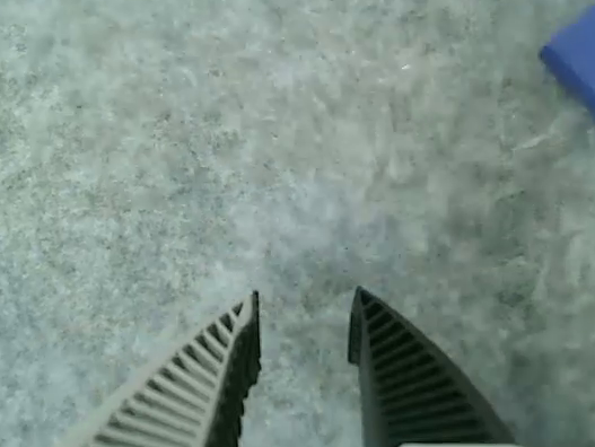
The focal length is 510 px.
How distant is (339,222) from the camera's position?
5.67 inches

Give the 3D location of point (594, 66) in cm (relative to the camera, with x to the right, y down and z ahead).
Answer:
(7.9, -4.2, 13.6)

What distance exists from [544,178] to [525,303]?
0.113 feet

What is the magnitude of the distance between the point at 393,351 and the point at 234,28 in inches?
4.40

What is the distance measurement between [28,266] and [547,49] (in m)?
0.16

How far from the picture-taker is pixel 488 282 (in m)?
0.14

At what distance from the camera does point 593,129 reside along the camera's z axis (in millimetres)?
139

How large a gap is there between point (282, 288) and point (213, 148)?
47mm

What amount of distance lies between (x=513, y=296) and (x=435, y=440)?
2.54 inches

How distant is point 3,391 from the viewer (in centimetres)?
14.9

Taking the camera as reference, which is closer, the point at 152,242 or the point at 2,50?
the point at 152,242

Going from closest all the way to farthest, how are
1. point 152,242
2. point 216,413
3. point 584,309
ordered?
point 216,413 → point 584,309 → point 152,242

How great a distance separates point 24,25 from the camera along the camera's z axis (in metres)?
0.17

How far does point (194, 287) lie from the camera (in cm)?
14.7

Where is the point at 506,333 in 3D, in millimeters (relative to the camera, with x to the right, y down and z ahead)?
(55, 29, 131)

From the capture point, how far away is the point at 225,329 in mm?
110

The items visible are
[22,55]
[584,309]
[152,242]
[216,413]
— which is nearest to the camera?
[216,413]

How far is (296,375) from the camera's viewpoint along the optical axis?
0.451 ft

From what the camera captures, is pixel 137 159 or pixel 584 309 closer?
pixel 584 309

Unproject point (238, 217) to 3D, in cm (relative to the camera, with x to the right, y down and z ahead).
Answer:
(-1.7, -0.2, 14.9)

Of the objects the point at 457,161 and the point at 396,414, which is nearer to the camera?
the point at 396,414

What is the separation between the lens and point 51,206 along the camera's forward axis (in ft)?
0.52

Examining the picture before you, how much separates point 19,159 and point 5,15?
0.05 metres
